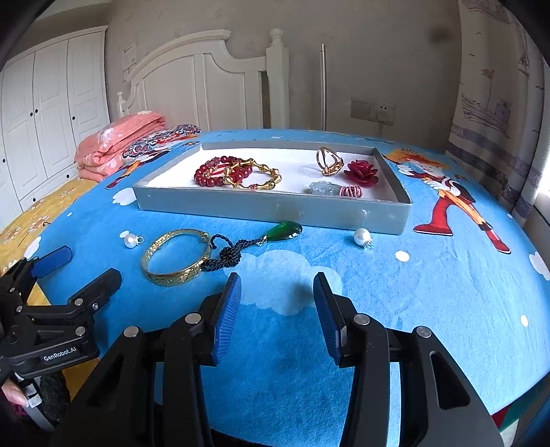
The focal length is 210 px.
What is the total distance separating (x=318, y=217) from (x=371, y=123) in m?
0.749

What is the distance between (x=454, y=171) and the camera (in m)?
0.321

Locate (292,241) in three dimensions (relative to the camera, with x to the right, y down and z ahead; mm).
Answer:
(13, 11, 169)

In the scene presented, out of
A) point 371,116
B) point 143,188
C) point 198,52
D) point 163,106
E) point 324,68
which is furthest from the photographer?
point 163,106

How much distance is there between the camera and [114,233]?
0.188 meters

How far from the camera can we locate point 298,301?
4.89 inches

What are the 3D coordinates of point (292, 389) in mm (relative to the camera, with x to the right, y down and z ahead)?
(8, 78, 80)

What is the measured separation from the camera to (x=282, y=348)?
9.9 centimetres

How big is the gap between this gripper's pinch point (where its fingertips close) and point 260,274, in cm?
1.9

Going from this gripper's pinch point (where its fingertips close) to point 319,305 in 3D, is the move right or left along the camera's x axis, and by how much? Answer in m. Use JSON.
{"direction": "right", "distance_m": 0.021}

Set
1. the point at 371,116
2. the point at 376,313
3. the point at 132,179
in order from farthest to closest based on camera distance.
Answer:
the point at 371,116 → the point at 132,179 → the point at 376,313

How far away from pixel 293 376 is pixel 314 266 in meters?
0.079

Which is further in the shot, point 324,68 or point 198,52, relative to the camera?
point 198,52

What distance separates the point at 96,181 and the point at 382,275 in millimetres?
1363

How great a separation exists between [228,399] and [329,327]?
6.2cm

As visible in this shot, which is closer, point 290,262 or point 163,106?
point 290,262

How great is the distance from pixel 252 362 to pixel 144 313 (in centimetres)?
8.0

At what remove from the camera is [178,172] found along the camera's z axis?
11.13 inches

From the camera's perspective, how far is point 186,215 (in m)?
0.209

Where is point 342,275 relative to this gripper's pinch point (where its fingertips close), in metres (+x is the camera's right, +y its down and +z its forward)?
(0.044, -0.004, 0.009)

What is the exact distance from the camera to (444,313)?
0.329 feet

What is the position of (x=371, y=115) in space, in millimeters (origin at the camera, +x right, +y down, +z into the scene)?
(373, -440, 687)

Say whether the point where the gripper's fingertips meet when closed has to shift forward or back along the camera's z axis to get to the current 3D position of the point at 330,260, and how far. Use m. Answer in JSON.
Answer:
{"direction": "forward", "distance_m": 0.021}

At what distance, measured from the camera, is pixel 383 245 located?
0.523 ft

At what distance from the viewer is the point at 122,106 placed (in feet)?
4.032

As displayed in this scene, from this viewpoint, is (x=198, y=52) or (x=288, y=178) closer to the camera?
(x=288, y=178)

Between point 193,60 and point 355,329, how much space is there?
1258 millimetres
